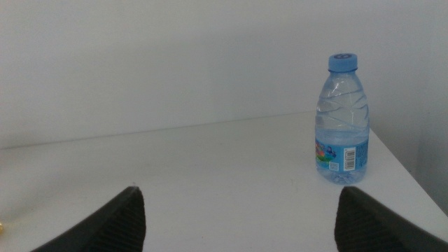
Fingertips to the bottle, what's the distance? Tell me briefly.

approx 29.7 cm

